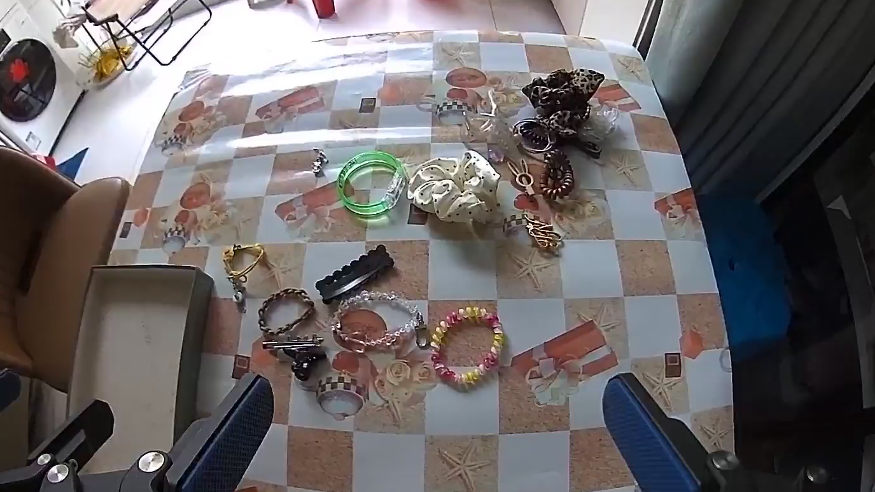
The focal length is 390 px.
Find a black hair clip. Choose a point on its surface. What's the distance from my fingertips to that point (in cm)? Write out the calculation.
Where the fingertips would meet: at (439, 374), depth ≈ 12.9 cm
Black hair clip: at (352, 275), depth ≈ 39.1 cm
Ahead = object depth - fingertip depth = 39.1 - 12.9 = 26.2 cm
Right of the fingertips ≈ -8.6 cm
Down from the fingertips ≈ -2.7 cm
Distance = √(ahead² + right² + down²) = √(26.2² + (-8.6)² + (-2.7)²) = 27.7 cm
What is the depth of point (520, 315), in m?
0.372
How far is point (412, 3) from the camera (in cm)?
147.6
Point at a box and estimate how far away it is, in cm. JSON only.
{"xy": [144, 316], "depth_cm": 38.4}
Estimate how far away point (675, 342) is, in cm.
34.9
